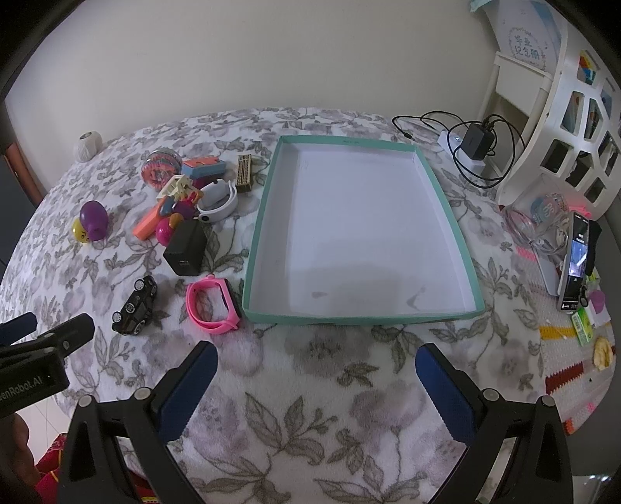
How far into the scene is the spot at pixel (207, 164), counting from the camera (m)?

About 0.302 metres.

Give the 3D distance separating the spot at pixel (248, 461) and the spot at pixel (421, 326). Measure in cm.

About 20.7 centimetres.

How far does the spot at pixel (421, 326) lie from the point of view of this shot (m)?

About 0.219 metres.

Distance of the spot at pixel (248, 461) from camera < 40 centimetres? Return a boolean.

True

